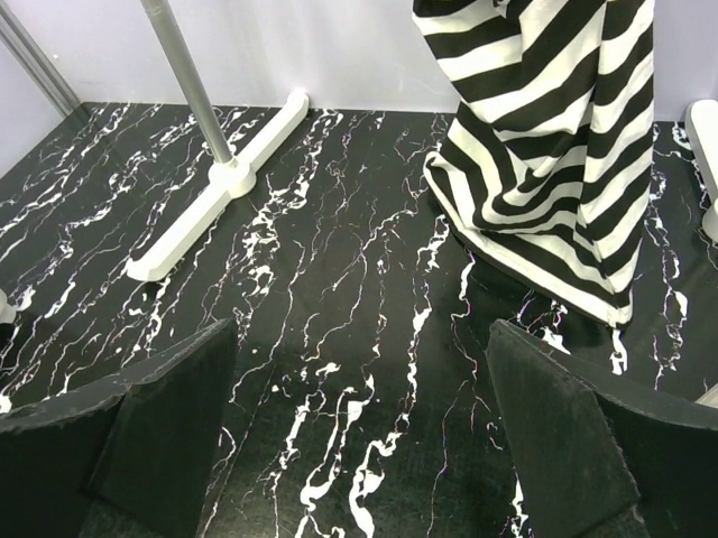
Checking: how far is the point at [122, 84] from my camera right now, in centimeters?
75.9 centimeters

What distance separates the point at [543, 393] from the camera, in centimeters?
10.2 centimeters

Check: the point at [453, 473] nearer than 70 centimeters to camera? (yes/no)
yes

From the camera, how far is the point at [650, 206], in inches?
18.7 inches

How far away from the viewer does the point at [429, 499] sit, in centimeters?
33.8 centimeters

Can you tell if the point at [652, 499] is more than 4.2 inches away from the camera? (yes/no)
no

